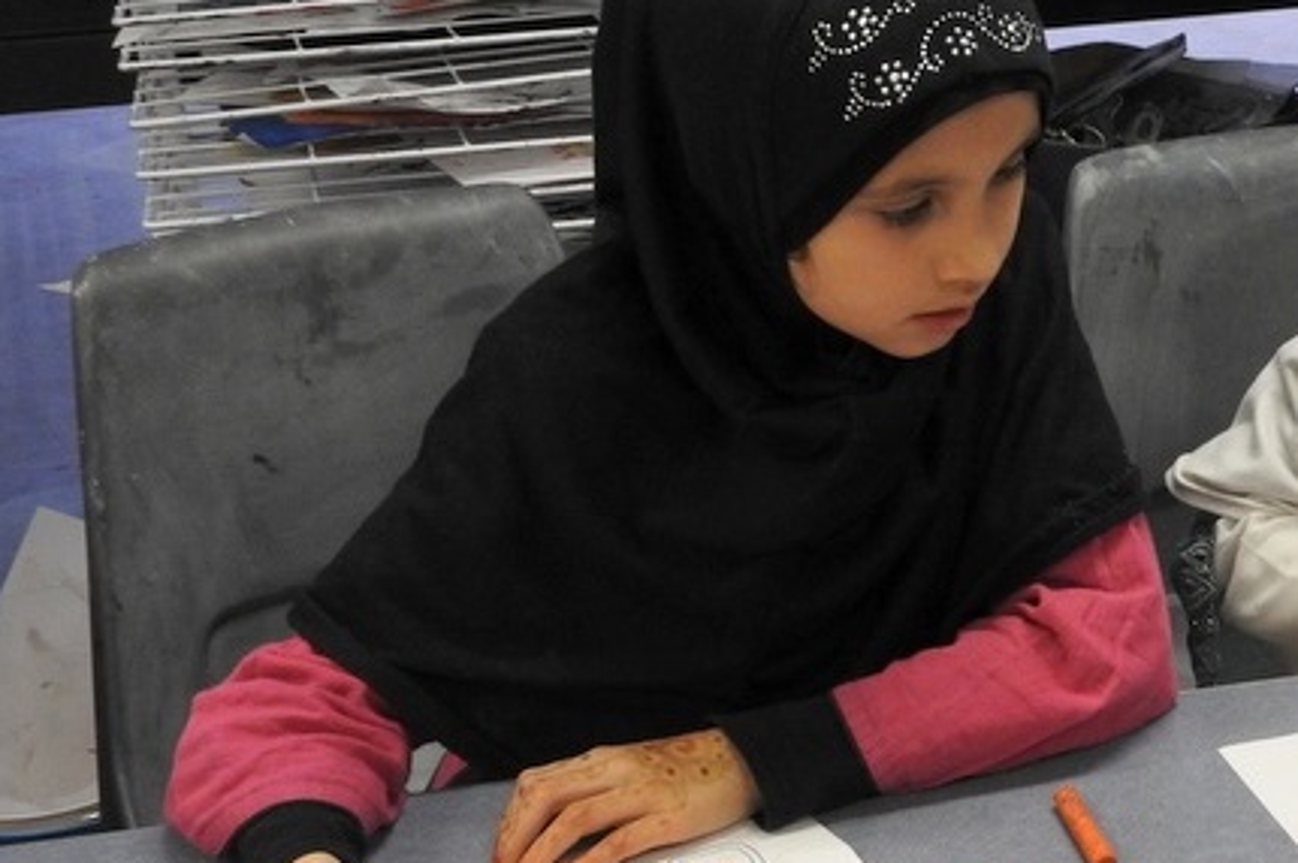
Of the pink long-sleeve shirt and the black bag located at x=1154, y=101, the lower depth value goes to the pink long-sleeve shirt.
